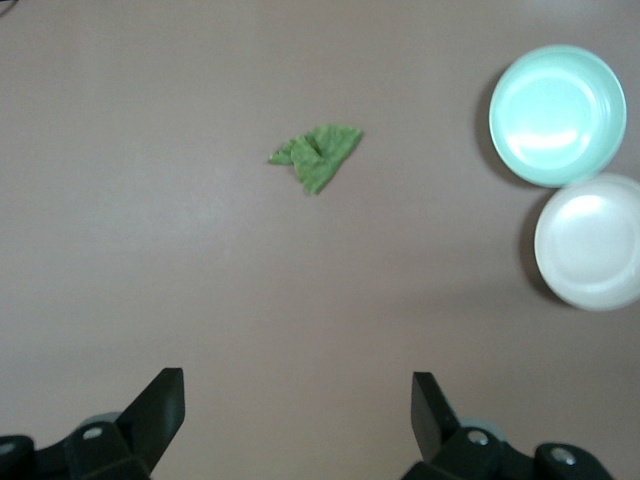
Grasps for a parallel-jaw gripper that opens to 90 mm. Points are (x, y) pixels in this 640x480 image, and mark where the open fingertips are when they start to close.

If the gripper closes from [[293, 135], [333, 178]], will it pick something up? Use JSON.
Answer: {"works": true}

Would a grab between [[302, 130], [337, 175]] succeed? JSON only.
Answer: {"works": true}

